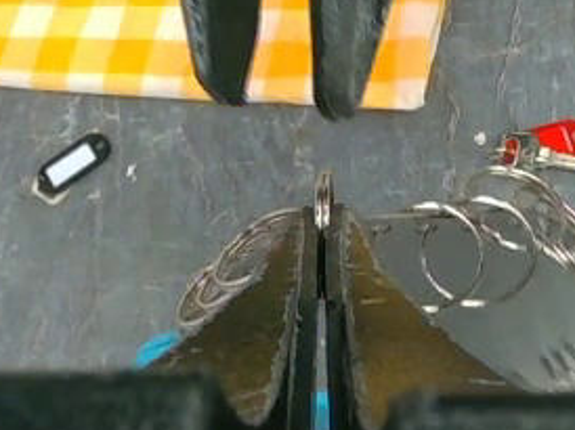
Looking through the camera, pixel 64,179 is about 494 mm away.
The range from the camera to pixel 84,147 is 497 mm.
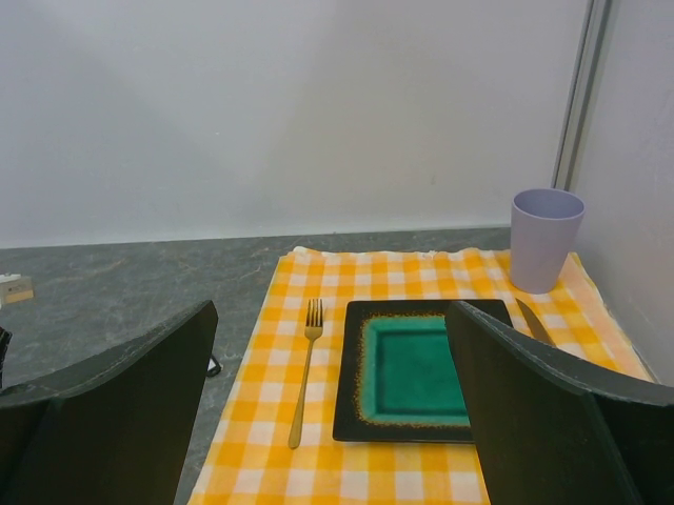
Looking through the camera, pixel 95,444 is about 76 mm away.
The range from the camera to pixel 199,128 is 711 mm.
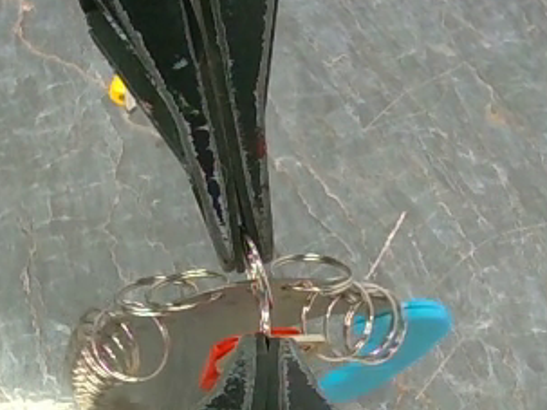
Looking through the camera, pixel 452,307 is about 492 mm away.
The range from the camera to pixel 515,167 is 571 mm.
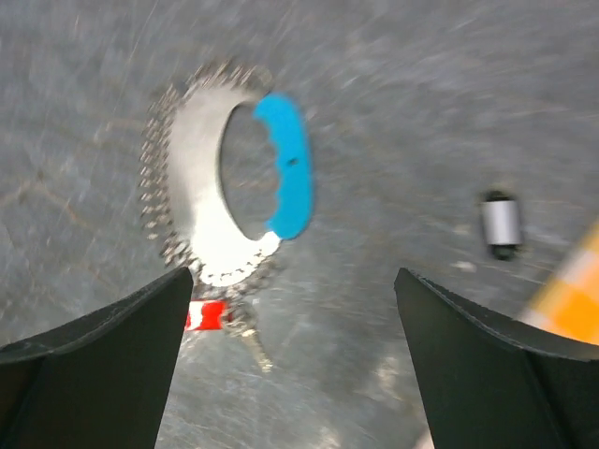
Looking through the camera, pixel 57,369 is about 67 mm away.
The range from the camera to pixel 234,15 is 315 mm.
